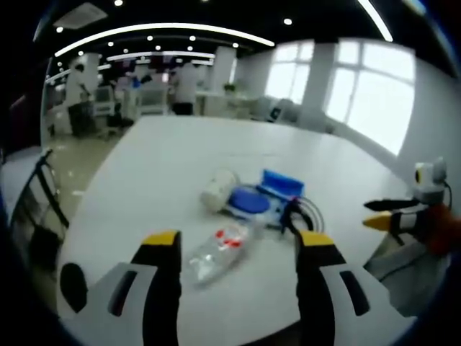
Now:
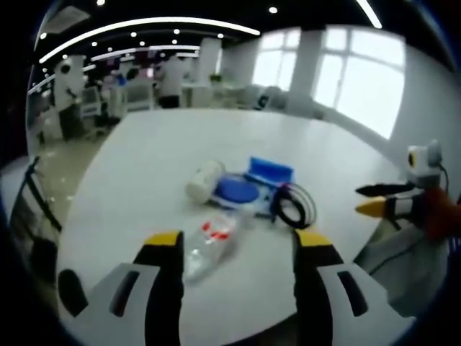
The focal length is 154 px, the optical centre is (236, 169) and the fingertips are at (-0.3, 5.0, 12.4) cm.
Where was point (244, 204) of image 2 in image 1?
[256, 214]
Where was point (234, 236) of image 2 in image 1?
[245, 245]
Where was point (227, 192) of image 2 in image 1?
[239, 202]
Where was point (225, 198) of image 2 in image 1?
[237, 208]
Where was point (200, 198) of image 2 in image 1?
[214, 207]
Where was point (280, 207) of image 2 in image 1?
[290, 220]
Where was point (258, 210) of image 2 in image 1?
[270, 221]
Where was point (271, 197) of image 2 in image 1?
[282, 210]
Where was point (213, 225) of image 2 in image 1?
[226, 233]
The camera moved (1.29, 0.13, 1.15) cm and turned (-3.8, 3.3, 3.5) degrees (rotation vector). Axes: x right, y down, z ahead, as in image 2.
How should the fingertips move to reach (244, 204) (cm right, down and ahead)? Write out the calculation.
Same point in image 1: (256, 214)
Lens distortion: small
With the camera's turn undone = (256, 214) rotated by (3.8, -3.3, -3.5) degrees = (249, 202)
Parallax in x = 249 - 244 = 5 px, too small to triangulate
Estimated depth ≈ 33.7 cm
Right of the camera = (x - centre x) × depth / focal length = (244 - 236) × 33.7 / 154 = 1.8 cm
Down from the camera = (y - centre y) × depth / focal length = (204 - 169) × 33.7 / 154 = 7.7 cm
Offset = (right, down, depth) - fingertips = (1.8, 7.7, 33.7) - (-0.3, 5.0, 12.4) = (2.1, 2.7, 21.3) cm
Would closing now pinch that exact spot? no
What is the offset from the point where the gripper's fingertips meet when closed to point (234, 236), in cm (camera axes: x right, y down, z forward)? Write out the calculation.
Same point in image 1: (245, 245)
Lens distortion: small
With the camera's turn undone = (245, 245) rotated by (3.8, -3.3, -3.5) degrees = (240, 232)
Parallax in x = 240 - 234 = 6 px, too small to triangulate
Estimated depth ≈ 27.1 cm
Right of the camera ≈ -0.4 cm
Down from the camera ≈ 12.7 cm
Offset = (right, down, depth) - fingertips = (-0.4, 12.7, 27.1) - (-0.3, 5.0, 12.4) = (-0.1, 7.7, 14.7) cm
Would closing now pinch that exact spot? no
